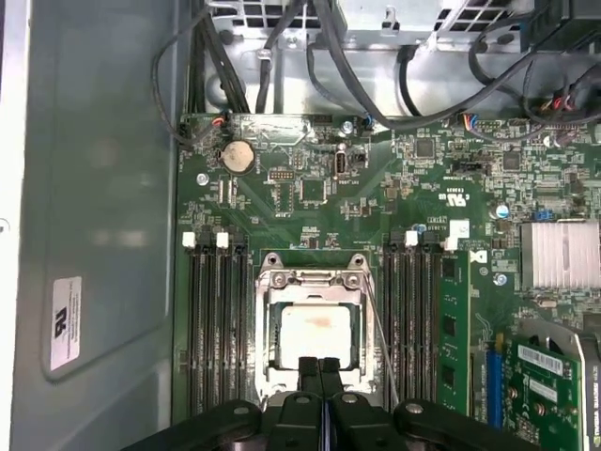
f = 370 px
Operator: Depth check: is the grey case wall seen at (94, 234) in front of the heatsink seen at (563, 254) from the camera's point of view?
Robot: Yes.
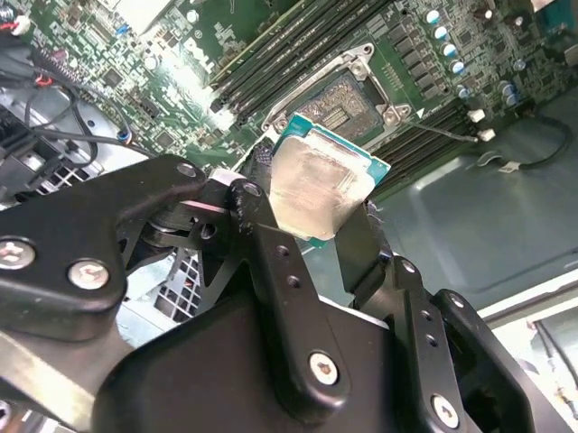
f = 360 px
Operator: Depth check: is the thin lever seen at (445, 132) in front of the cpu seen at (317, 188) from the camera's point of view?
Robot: No.
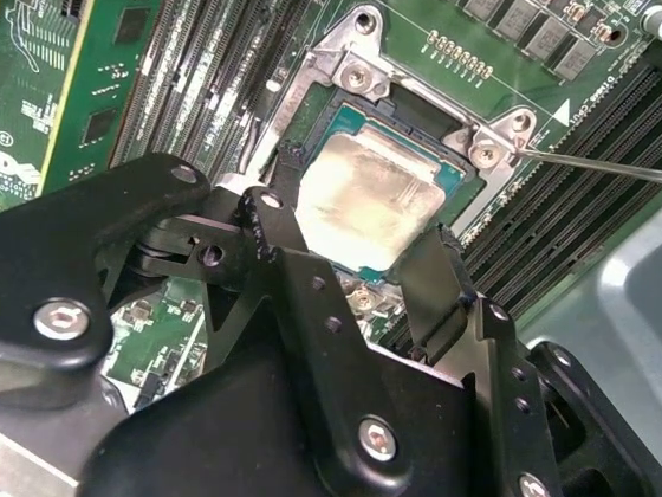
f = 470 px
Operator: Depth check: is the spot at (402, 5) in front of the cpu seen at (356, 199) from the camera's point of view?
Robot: Yes.
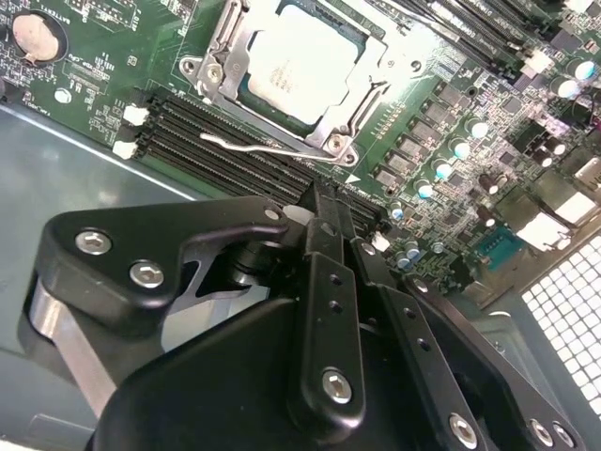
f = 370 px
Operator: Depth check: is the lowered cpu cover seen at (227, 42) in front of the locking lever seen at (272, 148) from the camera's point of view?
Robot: Yes.
